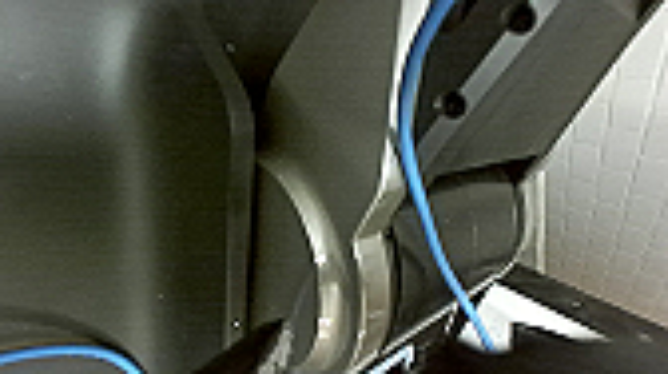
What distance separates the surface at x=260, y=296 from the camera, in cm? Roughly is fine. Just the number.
16
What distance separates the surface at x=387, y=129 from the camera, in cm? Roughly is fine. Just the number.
12
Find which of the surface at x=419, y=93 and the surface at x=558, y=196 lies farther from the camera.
surface at x=558, y=196
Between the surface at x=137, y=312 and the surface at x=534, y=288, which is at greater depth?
surface at x=534, y=288
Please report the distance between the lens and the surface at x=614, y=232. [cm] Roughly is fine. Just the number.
116
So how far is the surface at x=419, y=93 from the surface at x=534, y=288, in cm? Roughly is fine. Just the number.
80
